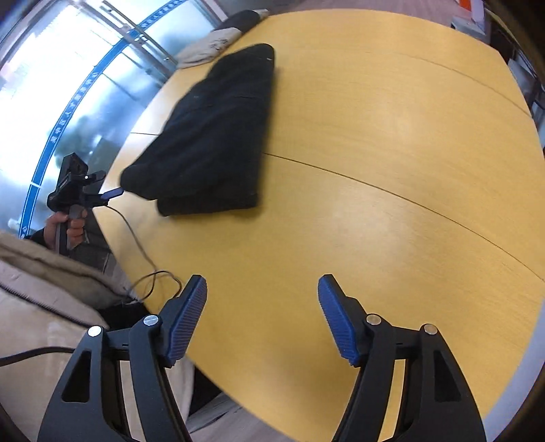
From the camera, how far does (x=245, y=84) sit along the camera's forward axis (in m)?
0.39

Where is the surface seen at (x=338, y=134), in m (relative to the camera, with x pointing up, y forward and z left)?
(0.146, 0.309, -0.125)

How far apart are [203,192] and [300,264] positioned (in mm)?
213

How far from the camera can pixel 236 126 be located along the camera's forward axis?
1.143 feet

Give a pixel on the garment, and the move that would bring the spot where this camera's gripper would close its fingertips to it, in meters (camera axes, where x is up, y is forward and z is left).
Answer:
(211, 136), offset (0.197, 0.226, 0.096)

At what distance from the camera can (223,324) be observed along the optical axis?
11.89 inches

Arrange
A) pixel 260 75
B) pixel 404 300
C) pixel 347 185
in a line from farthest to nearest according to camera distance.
pixel 260 75 → pixel 347 185 → pixel 404 300

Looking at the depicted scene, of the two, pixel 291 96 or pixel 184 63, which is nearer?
pixel 291 96

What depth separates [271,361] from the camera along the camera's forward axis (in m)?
0.25

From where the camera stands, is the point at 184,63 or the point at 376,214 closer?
the point at 376,214

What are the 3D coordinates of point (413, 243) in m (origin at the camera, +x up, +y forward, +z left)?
(-0.026, 0.219, -0.195)

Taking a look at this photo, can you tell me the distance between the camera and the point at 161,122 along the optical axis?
63.0cm

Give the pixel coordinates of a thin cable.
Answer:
(143, 252)

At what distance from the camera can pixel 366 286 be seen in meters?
0.23

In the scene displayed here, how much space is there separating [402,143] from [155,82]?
7.158 ft

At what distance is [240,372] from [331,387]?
14.0 cm

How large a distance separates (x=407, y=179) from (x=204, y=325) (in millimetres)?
396

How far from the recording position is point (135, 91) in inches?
55.23

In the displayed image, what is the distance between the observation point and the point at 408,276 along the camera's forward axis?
0.692 feet
